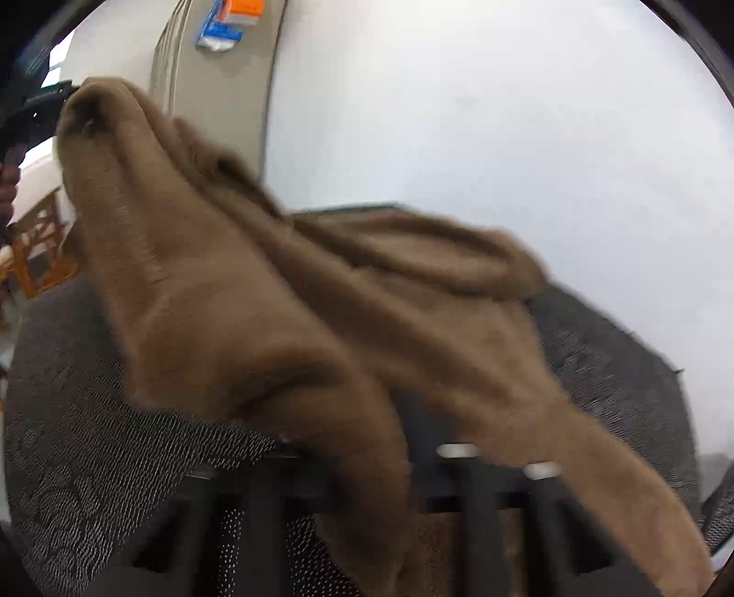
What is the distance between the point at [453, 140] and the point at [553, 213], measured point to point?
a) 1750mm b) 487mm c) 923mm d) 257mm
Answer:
d) 257mm
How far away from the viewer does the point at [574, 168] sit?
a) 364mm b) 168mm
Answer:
a) 364mm
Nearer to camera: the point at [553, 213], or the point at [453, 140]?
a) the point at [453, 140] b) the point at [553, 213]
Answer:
b) the point at [553, 213]
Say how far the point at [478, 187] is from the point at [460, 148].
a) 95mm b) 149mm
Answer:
a) 95mm
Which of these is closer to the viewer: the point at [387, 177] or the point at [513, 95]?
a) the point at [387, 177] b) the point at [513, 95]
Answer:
b) the point at [513, 95]
